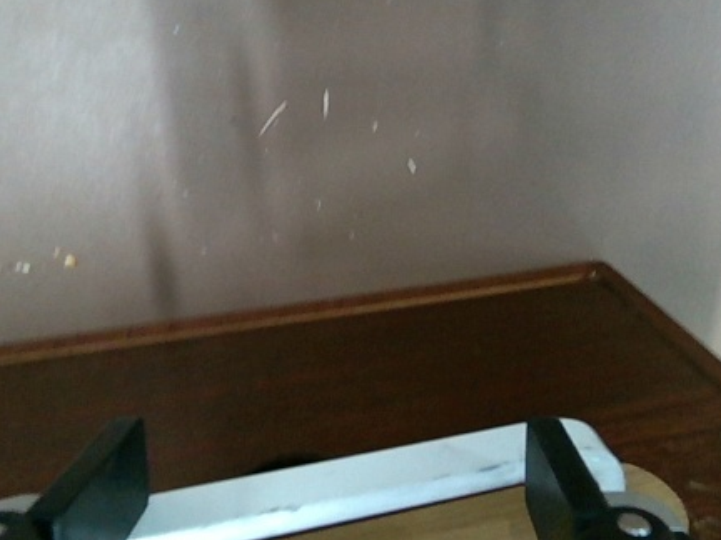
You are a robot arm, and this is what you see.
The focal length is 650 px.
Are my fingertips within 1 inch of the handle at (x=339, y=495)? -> yep
